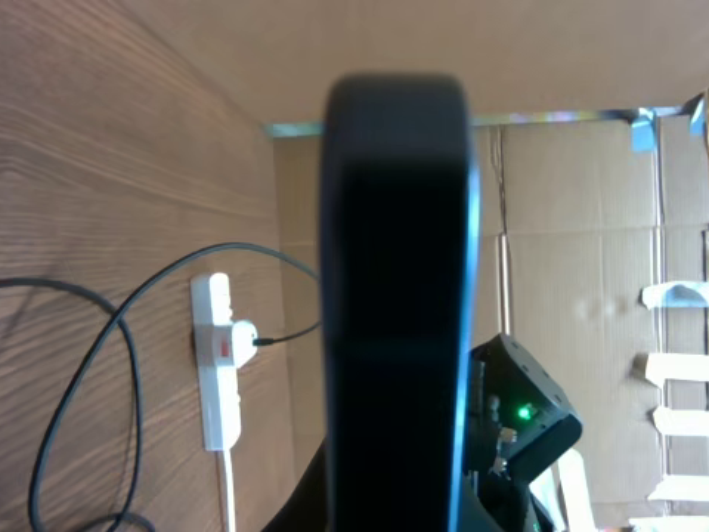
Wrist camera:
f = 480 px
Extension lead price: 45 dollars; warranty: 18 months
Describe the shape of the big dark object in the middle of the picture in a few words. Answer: Tall, upright bar with rounded top corners
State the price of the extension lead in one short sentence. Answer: The extension lead costs 45 dollars.
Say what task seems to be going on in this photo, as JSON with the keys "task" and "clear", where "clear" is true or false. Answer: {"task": "possibly handling a plug or cable at a power strip", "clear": false}
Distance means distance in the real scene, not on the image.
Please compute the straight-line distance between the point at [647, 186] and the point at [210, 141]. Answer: 79.0 cm
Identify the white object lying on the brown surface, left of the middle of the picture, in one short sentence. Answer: It is a white power strip with a plug in it.
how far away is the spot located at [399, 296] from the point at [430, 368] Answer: 1.0 cm
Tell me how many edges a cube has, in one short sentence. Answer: A cube has 12 edges.
